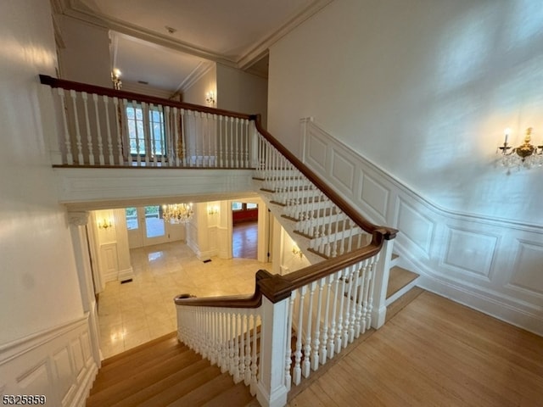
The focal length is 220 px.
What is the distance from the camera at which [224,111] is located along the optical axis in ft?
10.6

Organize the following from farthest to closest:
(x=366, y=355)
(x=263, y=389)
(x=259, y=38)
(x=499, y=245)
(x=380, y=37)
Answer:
1. (x=259, y=38)
2. (x=380, y=37)
3. (x=499, y=245)
4. (x=366, y=355)
5. (x=263, y=389)

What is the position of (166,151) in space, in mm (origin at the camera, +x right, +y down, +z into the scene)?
(-1479, -737, 3168)

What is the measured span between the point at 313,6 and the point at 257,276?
424 centimetres

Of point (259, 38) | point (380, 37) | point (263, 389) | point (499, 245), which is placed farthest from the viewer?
point (259, 38)

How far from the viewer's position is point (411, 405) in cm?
141

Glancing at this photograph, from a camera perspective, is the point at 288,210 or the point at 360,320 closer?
the point at 360,320

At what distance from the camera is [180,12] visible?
11.9ft

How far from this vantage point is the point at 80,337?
2.50 meters

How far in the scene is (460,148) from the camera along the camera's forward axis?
243 centimetres

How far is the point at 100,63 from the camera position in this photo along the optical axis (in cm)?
389

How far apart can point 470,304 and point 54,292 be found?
13.3 ft

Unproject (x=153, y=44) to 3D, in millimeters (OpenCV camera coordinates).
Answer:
(-2316, -3113, 4391)

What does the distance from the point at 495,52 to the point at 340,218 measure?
226 cm

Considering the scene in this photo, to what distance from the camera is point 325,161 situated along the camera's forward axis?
12.1ft

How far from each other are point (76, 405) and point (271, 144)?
138 inches

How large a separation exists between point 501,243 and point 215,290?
507 centimetres

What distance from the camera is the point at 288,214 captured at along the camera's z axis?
2988 mm

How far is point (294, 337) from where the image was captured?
10.3 ft

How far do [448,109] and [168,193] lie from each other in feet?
11.4

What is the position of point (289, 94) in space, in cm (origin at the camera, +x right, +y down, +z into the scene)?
(35, -207, 427)

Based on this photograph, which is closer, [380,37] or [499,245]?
[499,245]
